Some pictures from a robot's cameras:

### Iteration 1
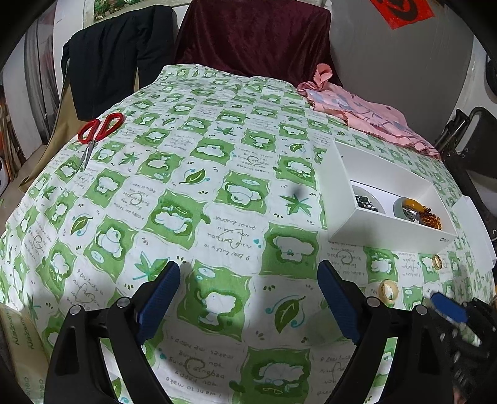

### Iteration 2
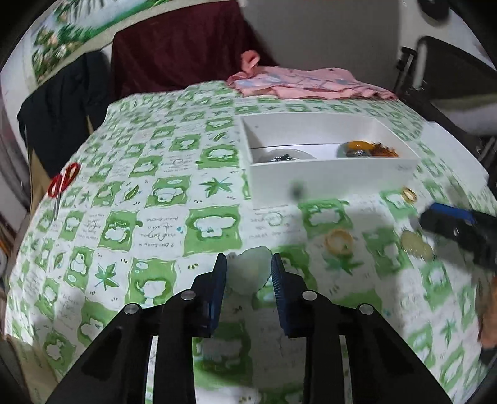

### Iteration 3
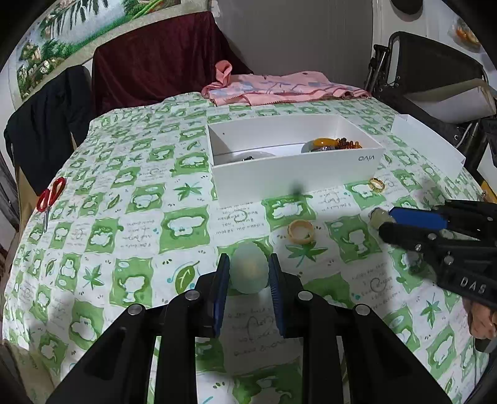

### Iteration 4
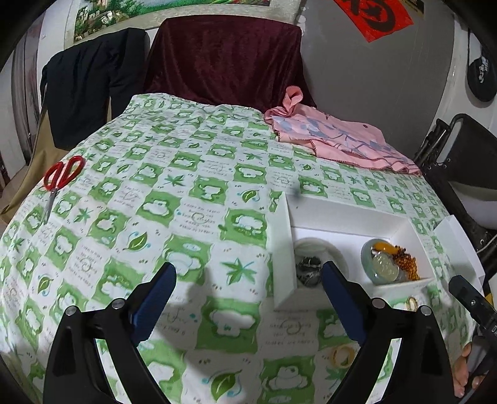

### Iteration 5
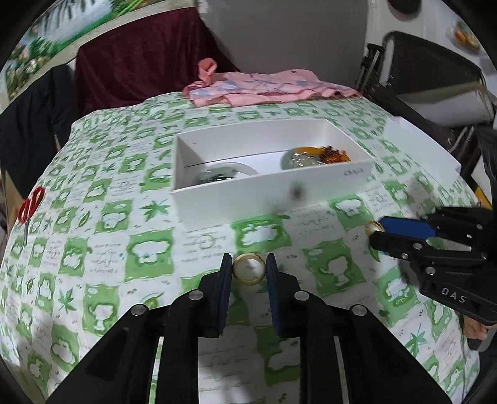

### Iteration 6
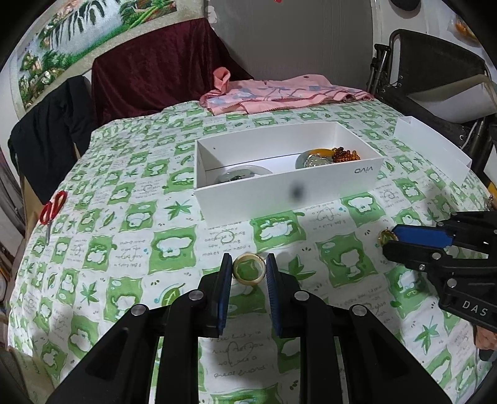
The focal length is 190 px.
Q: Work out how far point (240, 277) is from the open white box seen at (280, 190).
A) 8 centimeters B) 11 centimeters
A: A)
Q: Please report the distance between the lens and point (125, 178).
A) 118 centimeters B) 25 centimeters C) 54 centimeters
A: B)
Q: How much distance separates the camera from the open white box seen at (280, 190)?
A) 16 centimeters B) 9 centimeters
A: A)
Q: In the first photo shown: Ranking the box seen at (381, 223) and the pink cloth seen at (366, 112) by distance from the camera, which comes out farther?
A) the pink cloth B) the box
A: A)
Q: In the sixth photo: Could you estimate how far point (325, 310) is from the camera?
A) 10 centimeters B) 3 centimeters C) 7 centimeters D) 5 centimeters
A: C)
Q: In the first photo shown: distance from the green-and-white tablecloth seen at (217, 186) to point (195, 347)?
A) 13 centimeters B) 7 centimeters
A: A)
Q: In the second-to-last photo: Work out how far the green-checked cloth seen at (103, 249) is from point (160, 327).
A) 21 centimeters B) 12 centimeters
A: B)
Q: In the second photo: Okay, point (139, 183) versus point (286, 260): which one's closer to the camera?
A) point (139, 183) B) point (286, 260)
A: B)
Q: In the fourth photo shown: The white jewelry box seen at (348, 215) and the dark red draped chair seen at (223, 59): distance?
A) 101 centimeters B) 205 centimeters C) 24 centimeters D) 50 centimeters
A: D)
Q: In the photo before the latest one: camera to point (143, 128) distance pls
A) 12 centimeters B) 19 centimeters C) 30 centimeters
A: C)
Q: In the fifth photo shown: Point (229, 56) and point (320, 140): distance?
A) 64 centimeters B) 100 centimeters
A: A)
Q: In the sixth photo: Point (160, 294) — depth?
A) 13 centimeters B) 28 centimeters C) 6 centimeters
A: A)
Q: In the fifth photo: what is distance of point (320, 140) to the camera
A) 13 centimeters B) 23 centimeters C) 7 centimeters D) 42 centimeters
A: B)
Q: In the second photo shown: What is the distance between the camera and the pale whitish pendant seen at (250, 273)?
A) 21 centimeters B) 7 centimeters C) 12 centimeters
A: C)
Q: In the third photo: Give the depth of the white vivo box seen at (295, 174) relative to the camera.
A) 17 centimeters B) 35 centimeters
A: A)
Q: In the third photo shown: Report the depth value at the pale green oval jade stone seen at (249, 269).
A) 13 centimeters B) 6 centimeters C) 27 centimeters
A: A)
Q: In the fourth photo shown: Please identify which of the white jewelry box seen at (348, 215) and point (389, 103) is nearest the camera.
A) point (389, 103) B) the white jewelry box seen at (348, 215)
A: B)
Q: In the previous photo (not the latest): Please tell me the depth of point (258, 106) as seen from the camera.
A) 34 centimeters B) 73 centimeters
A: A)
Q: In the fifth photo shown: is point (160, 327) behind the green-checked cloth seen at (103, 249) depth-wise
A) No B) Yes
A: A)
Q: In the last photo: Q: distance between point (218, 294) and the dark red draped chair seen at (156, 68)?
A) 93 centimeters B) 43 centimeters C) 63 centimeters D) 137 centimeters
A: C)
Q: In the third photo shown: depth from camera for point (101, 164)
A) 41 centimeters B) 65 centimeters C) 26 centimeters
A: C)
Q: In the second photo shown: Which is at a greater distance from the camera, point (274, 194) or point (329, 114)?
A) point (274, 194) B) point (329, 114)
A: B)
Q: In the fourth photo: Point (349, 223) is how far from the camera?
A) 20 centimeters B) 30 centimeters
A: A)
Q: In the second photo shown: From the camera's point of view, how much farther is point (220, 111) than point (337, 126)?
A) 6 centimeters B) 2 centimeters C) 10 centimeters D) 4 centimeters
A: C)
